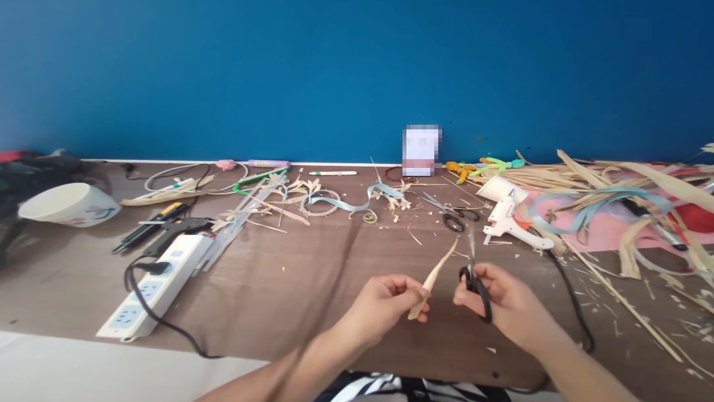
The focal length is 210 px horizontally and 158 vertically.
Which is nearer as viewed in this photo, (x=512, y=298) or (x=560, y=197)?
(x=512, y=298)

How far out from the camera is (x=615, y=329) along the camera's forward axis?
0.275 m

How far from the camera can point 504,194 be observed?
15.22 inches

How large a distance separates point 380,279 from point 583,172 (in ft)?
1.679

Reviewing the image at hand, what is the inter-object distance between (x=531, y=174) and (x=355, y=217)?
0.407m

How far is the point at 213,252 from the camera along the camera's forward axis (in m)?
0.442

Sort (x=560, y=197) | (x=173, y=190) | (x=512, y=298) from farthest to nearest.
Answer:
(x=173, y=190) → (x=560, y=197) → (x=512, y=298)

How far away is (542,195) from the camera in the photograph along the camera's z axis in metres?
0.418

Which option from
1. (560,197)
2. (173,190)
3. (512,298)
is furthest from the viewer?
(173,190)

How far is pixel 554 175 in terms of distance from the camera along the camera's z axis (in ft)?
1.371

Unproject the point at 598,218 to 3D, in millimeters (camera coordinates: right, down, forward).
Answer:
(469, 45, 370)

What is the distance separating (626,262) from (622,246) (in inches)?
1.63

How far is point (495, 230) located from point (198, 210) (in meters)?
0.625

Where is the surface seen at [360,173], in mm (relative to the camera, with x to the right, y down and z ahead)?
(13, -96, 539)

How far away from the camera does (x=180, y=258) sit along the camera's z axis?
0.417 meters

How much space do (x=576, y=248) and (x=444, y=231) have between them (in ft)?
0.745

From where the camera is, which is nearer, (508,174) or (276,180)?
(508,174)

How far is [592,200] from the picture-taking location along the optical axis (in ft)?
1.208

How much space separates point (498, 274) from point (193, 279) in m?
0.483

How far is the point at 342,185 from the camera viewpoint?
1.696ft

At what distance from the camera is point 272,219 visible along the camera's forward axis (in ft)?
1.572

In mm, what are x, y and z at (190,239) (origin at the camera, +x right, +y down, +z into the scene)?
(-302, 92, 441)

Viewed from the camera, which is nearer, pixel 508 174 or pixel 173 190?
pixel 508 174
